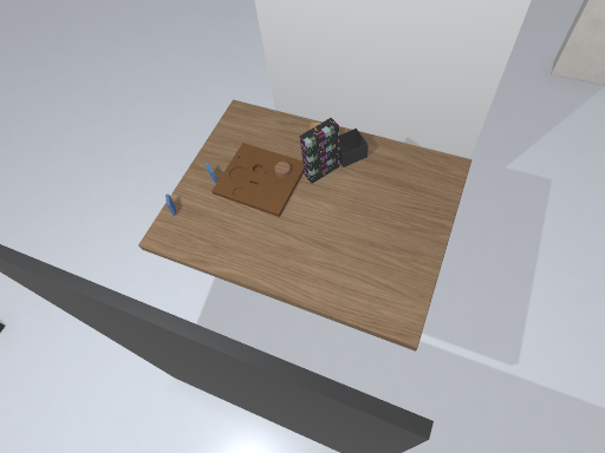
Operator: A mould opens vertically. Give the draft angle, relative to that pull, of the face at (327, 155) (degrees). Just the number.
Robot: 0
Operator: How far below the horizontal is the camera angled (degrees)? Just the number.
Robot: 60
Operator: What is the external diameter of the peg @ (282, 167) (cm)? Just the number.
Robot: 4
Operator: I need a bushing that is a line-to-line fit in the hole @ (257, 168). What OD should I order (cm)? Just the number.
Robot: 3
